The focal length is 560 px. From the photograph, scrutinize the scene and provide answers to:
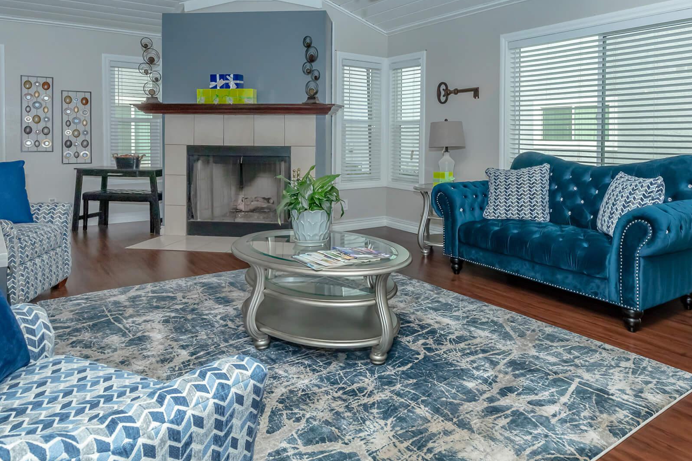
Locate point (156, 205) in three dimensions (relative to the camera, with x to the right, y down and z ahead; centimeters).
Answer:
(-211, -30, 648)

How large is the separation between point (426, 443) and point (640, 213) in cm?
188

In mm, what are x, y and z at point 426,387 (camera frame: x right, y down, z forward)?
(359, 689, 2505)

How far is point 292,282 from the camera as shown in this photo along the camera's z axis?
3.14 metres

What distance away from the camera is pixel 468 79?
5.55m

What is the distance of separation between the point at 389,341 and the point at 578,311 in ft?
5.06

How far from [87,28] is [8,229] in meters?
4.03

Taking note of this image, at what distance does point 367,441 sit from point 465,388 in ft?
2.01

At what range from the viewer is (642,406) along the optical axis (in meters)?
2.28

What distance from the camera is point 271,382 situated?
101 inches

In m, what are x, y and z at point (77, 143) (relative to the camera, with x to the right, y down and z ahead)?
(-3.17, -1.06, 6.89)

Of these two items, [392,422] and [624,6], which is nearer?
[392,422]

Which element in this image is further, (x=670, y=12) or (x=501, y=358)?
(x=670, y=12)

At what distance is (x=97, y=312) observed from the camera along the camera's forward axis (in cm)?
362

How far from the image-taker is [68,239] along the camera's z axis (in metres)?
4.31

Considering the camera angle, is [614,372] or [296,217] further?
[296,217]

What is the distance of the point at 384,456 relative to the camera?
1990 mm

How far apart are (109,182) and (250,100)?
7.79ft

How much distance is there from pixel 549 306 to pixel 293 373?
1.87 m

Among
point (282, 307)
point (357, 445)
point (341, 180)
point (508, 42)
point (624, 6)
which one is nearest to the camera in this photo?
point (357, 445)

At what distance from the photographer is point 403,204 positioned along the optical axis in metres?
6.66

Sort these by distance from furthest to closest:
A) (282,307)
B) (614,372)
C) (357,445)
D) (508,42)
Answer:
1. (508,42)
2. (282,307)
3. (614,372)
4. (357,445)

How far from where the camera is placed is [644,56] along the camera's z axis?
3.99 metres
